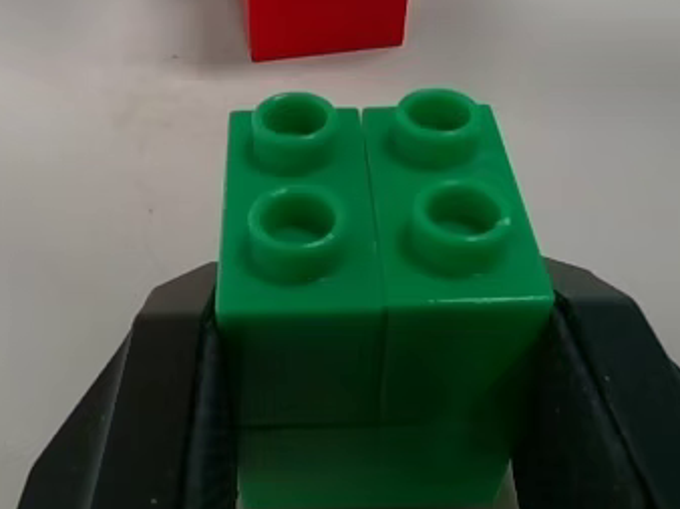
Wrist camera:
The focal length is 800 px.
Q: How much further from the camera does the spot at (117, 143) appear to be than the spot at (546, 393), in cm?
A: 6.4 cm
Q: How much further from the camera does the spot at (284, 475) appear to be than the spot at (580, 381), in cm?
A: 2.4 cm
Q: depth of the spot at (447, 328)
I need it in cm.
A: 7.8 cm
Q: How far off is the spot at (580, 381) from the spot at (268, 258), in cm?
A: 3.1 cm
